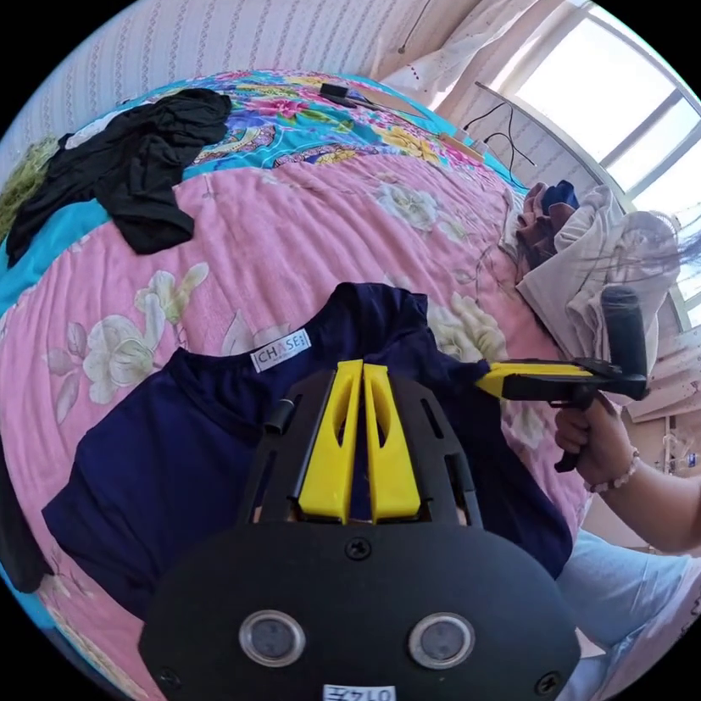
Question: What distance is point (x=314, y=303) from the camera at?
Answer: Around 24.5 cm.

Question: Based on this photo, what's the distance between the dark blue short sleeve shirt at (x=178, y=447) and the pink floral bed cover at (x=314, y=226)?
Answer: Around 27.8 cm.

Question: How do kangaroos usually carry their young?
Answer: Mother kangaroos carry their young in a pouch.

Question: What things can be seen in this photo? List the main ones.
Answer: Clothes, bed, floral bedding, two grippers, hand, window

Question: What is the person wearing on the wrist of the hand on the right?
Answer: A beaded bracelet

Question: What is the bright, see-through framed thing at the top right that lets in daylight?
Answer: Window

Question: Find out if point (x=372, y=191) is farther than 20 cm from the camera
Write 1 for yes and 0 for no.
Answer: 1

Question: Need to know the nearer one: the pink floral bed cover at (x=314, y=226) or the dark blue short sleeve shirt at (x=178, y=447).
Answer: The dark blue short sleeve shirt.

